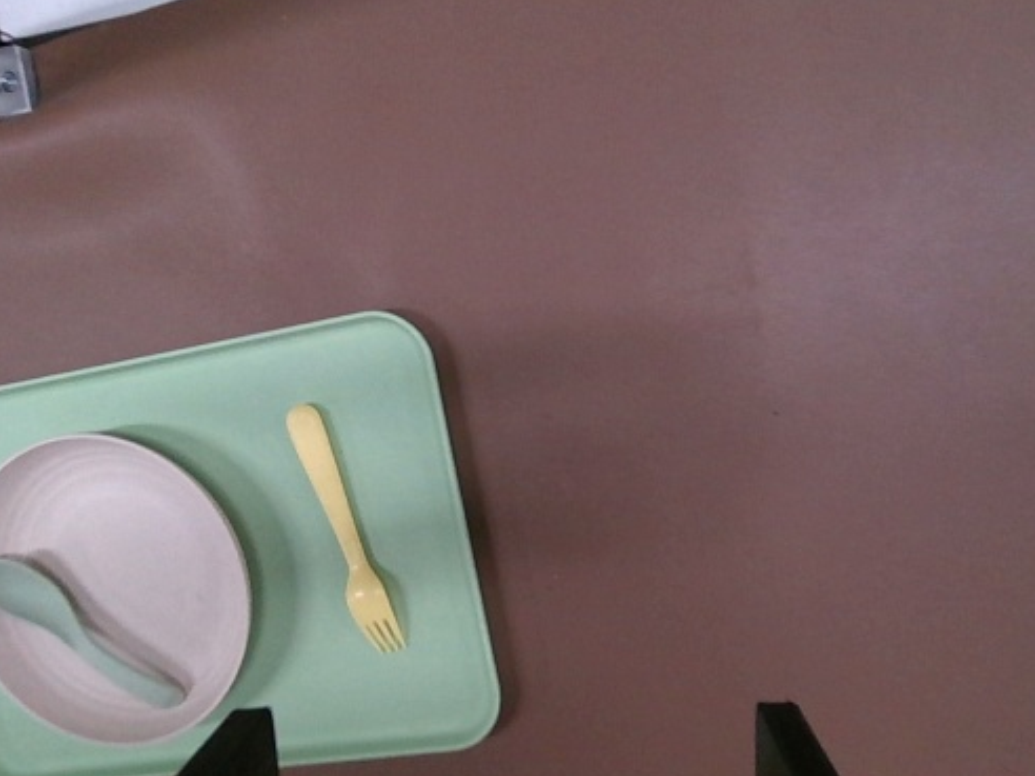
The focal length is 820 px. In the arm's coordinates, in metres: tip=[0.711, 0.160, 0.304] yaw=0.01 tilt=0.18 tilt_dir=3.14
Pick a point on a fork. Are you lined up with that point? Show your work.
Fork: at (367, 596)
Spot straight below the gripper: (641, 464)
Gap right in the picture: about -0.163 m
Gap up in the picture: about -0.080 m
Picture right, in the arm's axes = (cos(yaw), sin(yaw)) = (cos(0.01), sin(0.01)) = (1.000, 0.010)
Picture up, in the arm's axes = (-sin(yaw), cos(yaw)) = (-0.010, 1.000)
Move = gap right * picture right + gap up * picture up = -0.163 * (1.000, 0.010) + (-0.080) * (-0.010, 1.000) = (-0.162, -0.082) m
New position = tip + move = (0.711, 0.160) + (-0.162, -0.082) = (0.549, 0.078) m
Distance to move = sqrt((-0.162)^2 + (-0.082)^2) = 0.182 m
Lined up (within 0.02 m)? 0.182 >= 0.02, so no
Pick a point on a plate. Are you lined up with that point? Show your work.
Plate: at (95, 509)
Spot straight below the gripper: (641, 464)
Gap right in the picture: about -0.340 m
Gap up in the picture: about -0.032 m
Picture right, in the arm's axes = (cos(yaw), sin(yaw)) = (cos(0.01), sin(0.01)) = (1.000, 0.010)
Picture up, in the arm's axes = (-sin(yaw), cos(yaw)) = (-0.010, 1.000)
Move = gap right * picture right + gap up * picture up = -0.340 * (1.000, 0.010) + (-0.032) * (-0.010, 1.000) = (-0.340, -0.035) m
New position = tip + move = (0.711, 0.160) + (-0.340, -0.035) = (0.371, 0.125) m
Distance to move = sqrt((-0.340)^2 + (-0.035)^2) = 0.342 m
Lined up (within 0.02 m)? 0.342 >= 0.02, so no
